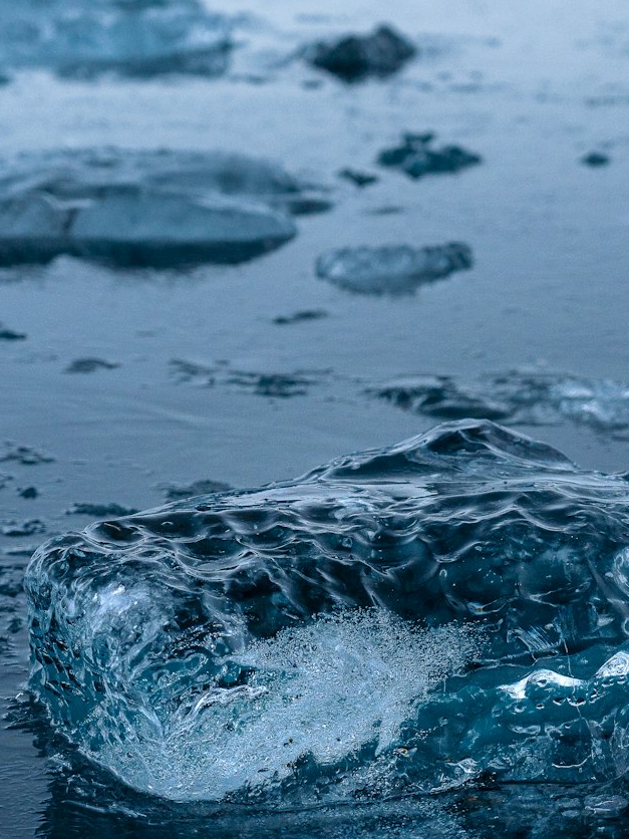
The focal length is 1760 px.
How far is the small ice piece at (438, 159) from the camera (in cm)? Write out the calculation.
Endpoints: (377, 159), (482, 159)
Real size: about 37.3 cm
Size in pixels = 482 - 377 = 105 px
Depth = focal length * real size / size in pixels = 1760 * 37.3 / 105 = 625.2 cm
